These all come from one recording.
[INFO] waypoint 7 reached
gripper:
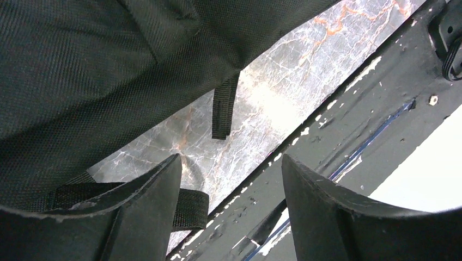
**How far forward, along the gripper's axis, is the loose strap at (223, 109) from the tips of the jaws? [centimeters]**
4.6 cm

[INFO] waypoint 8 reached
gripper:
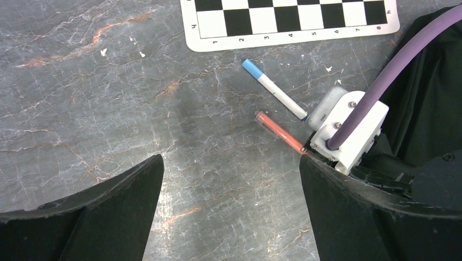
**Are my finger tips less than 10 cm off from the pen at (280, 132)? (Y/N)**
N

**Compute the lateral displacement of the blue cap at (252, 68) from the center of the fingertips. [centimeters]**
Right by 2.8 cm

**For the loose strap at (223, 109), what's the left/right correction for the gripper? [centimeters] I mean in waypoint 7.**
Left by 0.6 cm

